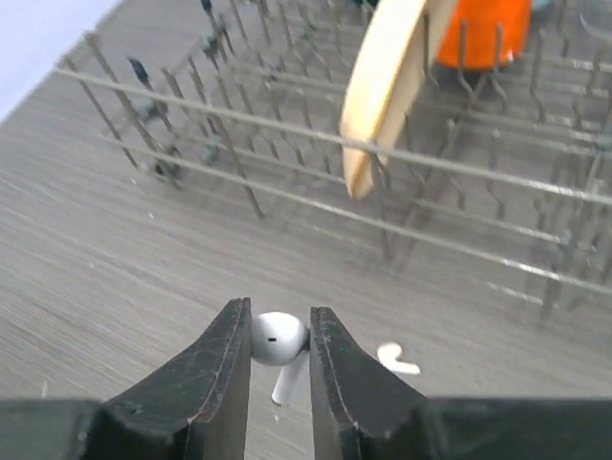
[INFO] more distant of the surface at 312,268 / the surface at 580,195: the surface at 312,268
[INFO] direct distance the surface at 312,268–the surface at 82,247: 23.1 centimeters
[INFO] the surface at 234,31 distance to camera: 64.7 centimeters
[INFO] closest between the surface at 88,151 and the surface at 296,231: the surface at 296,231
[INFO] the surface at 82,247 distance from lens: 49.5 centimeters
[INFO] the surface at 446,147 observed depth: 47.0 centimeters
